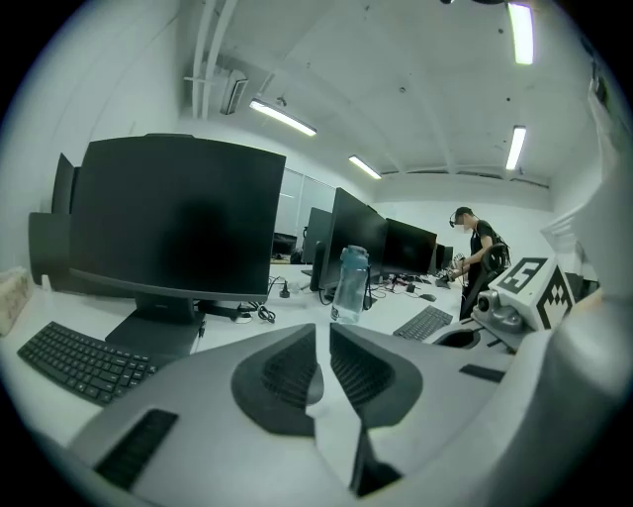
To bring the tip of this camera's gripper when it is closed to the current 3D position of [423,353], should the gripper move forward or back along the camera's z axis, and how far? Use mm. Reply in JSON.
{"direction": "back", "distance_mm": 59}

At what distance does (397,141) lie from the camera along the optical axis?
280.1 centimetres

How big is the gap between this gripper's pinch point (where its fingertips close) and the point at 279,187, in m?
0.282

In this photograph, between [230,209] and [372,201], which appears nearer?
[230,209]

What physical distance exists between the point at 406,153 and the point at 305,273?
4.164 m

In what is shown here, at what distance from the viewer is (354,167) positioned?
13.005 feet

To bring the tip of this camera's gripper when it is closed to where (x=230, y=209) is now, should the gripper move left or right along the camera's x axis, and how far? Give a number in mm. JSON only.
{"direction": "left", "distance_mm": 180}

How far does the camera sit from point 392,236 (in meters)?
0.926

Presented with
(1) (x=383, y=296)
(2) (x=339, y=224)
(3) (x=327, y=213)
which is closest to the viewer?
(2) (x=339, y=224)

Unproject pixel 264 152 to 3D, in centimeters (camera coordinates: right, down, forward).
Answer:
(-11.7, -21.2, 27.2)

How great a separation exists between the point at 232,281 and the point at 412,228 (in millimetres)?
1125

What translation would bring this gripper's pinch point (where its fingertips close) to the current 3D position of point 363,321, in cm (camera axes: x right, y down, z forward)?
(15.1, 19.8, 38.9)

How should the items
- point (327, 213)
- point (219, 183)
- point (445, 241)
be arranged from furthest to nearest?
point (445, 241), point (327, 213), point (219, 183)

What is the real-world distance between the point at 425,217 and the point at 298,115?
4011mm

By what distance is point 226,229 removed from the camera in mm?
260

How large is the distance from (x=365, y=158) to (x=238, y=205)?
15.720ft

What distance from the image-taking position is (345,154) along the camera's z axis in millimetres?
3688

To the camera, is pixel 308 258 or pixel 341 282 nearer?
pixel 341 282

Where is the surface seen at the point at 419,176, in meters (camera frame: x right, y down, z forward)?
(2.949, -2.210, 3.640)

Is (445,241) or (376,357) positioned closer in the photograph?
(376,357)

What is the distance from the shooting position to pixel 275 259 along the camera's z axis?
8.158 ft

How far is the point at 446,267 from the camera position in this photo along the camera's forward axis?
6.063 ft

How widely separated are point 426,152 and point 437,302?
3.958 metres

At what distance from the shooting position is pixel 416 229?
3.242ft

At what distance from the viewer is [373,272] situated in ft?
2.559

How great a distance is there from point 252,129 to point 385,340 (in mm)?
3498

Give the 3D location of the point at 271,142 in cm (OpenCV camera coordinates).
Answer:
(-96.1, -219.8, 252.1)
